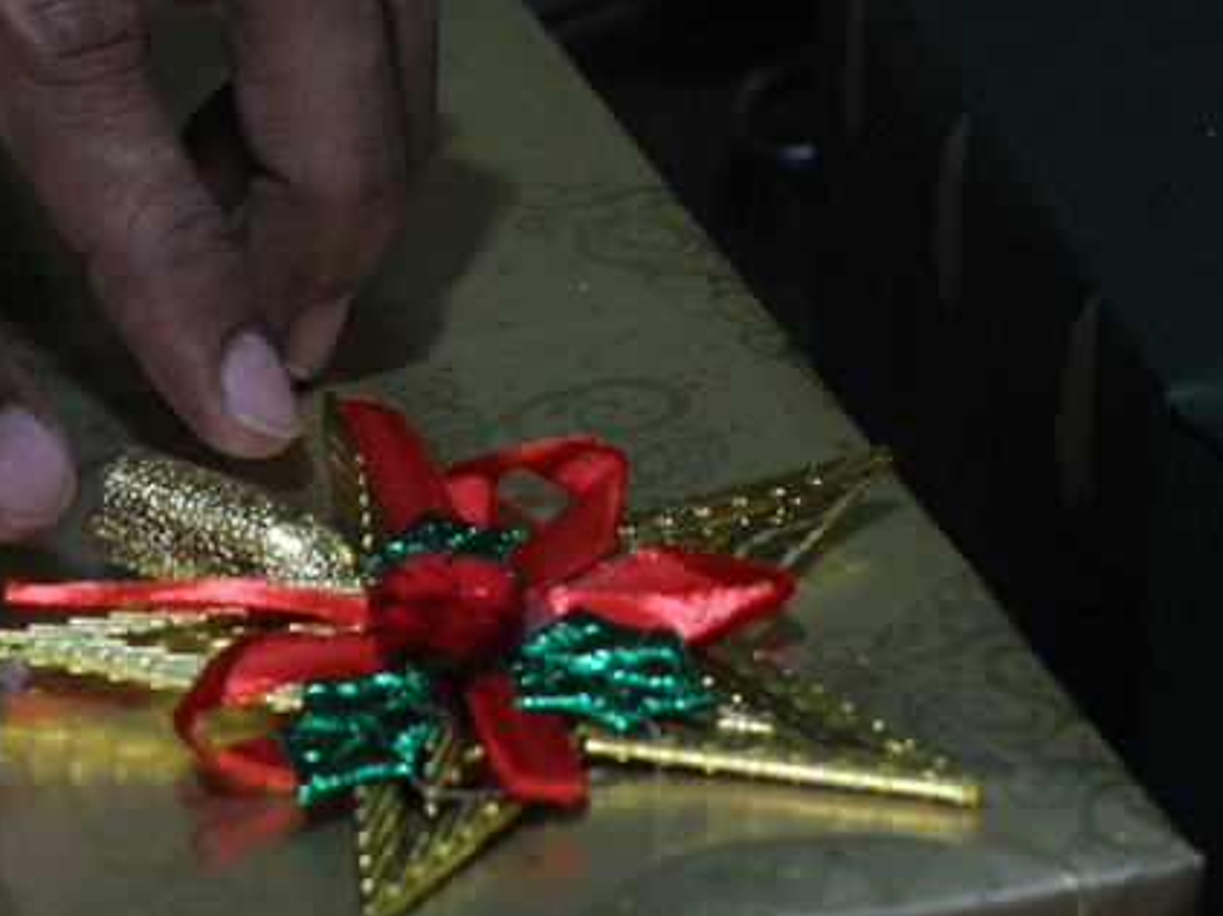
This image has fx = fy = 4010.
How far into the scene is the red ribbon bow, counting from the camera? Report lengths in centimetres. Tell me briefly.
The red ribbon bow sits about 51.7 cm away.

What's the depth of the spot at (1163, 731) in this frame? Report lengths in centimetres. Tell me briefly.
Depth: 55.0 cm.

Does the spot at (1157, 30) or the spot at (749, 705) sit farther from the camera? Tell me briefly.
Probably the spot at (1157, 30).

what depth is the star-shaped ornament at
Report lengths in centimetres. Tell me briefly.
That's 51.7 cm.

